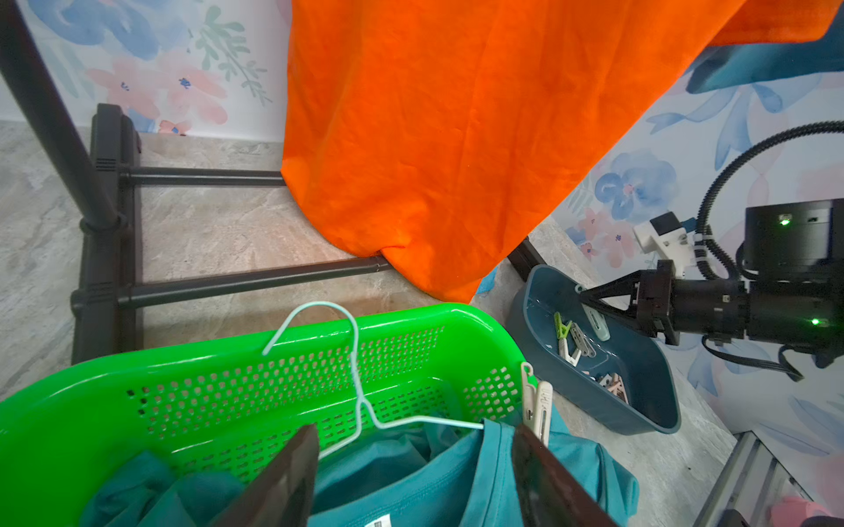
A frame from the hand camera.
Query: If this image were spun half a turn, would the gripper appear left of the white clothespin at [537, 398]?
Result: no
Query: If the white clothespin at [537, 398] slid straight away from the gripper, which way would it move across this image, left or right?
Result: right
